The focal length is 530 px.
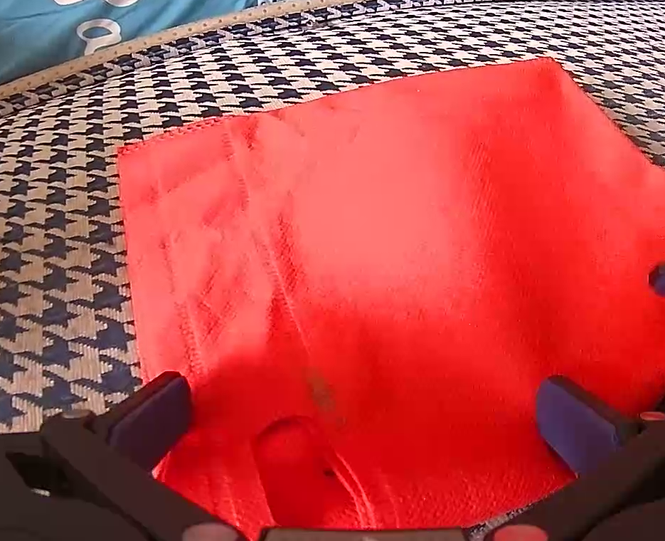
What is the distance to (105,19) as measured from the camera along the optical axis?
39.0 centimetres

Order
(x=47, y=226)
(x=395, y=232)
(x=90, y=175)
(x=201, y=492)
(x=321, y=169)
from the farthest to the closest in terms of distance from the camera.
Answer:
(x=90, y=175) → (x=47, y=226) → (x=321, y=169) → (x=395, y=232) → (x=201, y=492)

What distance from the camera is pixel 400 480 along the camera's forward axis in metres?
0.133

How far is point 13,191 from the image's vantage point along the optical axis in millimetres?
266

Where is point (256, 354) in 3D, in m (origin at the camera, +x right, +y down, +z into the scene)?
(-0.024, 0.026, 0.161)

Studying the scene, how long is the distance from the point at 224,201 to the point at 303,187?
0.103ft

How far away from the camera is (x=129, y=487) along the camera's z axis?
2.82 inches

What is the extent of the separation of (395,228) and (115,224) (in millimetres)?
139

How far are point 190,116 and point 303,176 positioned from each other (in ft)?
0.470

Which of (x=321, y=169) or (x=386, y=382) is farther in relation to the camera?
(x=321, y=169)

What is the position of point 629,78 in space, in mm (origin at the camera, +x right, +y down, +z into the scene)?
(230, -149, 344)

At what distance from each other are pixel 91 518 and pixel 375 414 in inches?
3.86

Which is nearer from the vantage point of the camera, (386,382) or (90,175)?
(386,382)

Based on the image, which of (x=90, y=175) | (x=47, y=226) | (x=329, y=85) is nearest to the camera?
(x=47, y=226)

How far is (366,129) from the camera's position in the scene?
0.211 metres

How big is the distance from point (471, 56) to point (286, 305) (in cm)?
28.3

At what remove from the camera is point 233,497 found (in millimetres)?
134

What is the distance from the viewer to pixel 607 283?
0.163m

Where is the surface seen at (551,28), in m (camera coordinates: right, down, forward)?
(0.198, -0.221, 0.416)

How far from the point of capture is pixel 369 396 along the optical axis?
150mm

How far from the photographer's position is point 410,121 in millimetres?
210

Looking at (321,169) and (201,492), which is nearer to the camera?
(201,492)

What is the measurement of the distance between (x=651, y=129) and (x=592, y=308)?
210mm
